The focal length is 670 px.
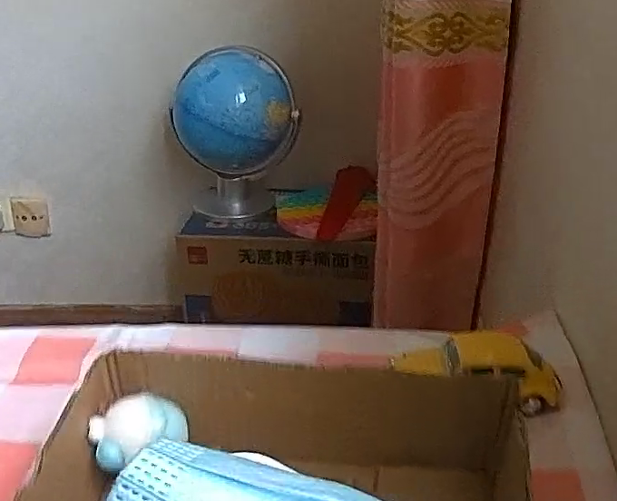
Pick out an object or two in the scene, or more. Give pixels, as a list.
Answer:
- yellow toy car (492, 362)

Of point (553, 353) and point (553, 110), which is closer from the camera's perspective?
point (553, 353)

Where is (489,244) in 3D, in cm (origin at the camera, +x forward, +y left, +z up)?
(88.4, -24.0, 1.2)

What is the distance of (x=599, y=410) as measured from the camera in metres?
0.414

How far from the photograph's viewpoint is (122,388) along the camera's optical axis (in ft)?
1.218

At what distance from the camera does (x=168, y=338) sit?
0.495 metres

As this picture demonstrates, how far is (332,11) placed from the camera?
1.163 m

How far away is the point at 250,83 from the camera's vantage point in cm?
104.8

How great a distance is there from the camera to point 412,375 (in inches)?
13.50

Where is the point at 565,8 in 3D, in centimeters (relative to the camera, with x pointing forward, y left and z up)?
(55.8, -22.4, 23.1)

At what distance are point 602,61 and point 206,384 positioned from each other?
0.361m

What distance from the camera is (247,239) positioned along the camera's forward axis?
1.087 metres

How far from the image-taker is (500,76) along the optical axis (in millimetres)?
789

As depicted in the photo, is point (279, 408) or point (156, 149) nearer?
point (279, 408)

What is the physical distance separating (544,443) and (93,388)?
10.67 inches

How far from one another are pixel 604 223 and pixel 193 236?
2.505 feet

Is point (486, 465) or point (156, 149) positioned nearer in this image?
point (486, 465)

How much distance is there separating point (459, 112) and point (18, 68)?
898mm
